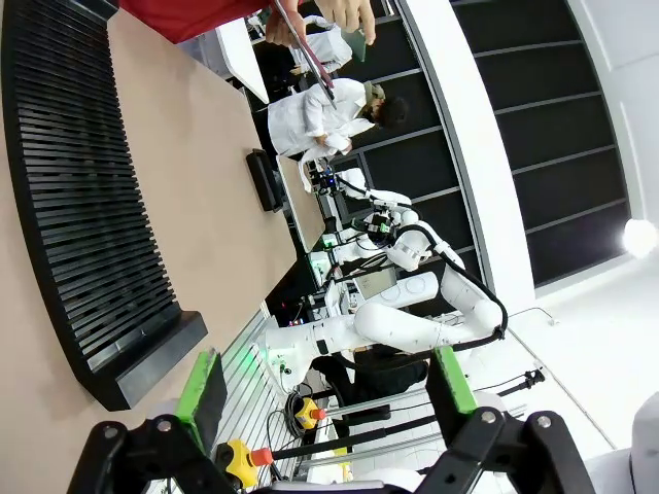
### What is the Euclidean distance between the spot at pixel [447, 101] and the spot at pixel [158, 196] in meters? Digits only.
4.76

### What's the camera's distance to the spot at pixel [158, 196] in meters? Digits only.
0.48

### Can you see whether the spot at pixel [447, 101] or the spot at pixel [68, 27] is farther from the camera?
spot at pixel [447, 101]

